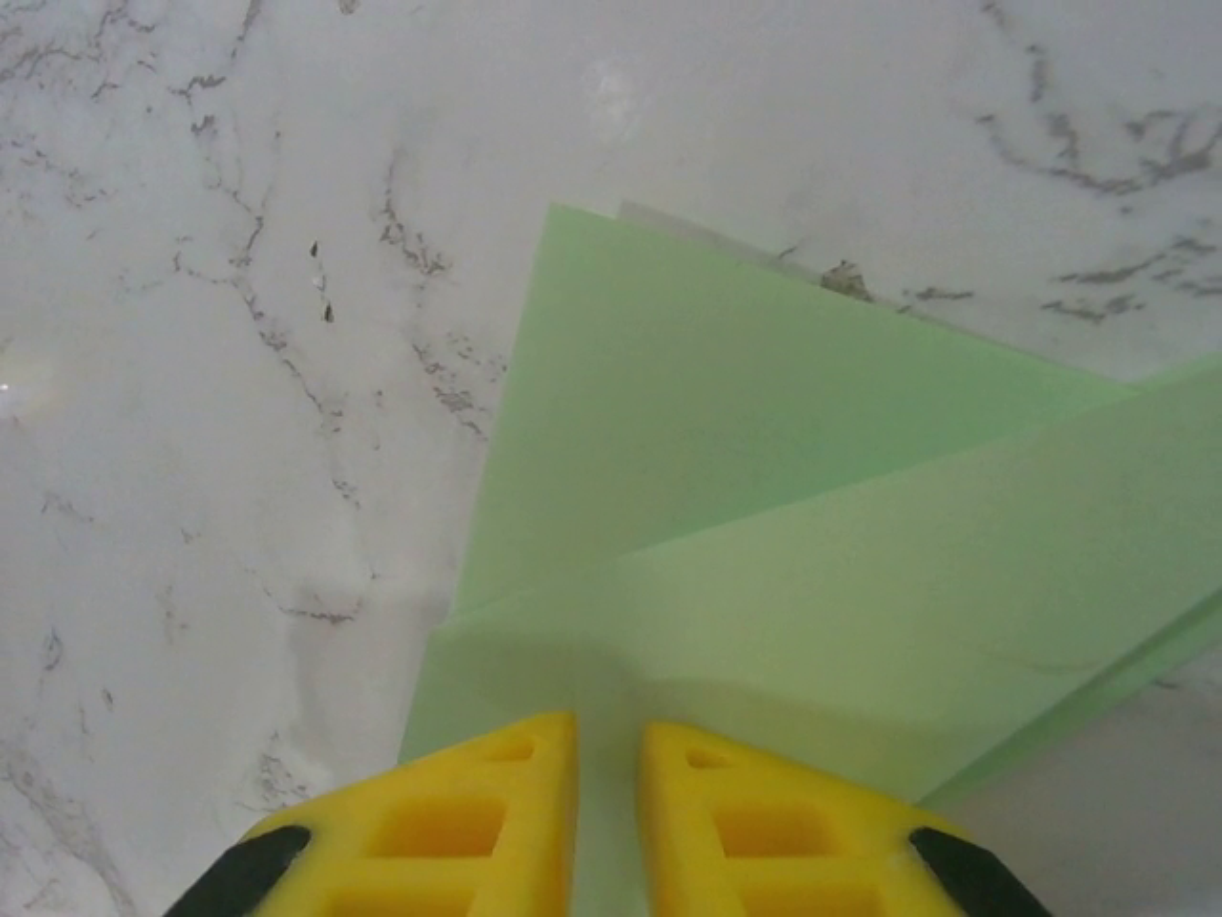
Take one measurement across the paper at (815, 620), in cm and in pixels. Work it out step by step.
Real span ≈ 7.5 cm
Edges: (473, 537), (1116, 694)
Span in pixels = √((1116 - 473)² + (694 - 537)²) = 662 px
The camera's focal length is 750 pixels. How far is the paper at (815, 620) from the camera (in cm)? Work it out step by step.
Distance from the camera = focal length · real span / span in pixels = 750 · 7.5 / 662 = 8.5 cm
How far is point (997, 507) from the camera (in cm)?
6.9
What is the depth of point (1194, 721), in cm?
6.5
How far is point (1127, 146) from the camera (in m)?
0.063
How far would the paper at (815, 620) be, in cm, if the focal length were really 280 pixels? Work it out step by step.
Distance from the camera = focal length · real span / span in pixels = 280 · 7.5 / 662 = 3.2 cm
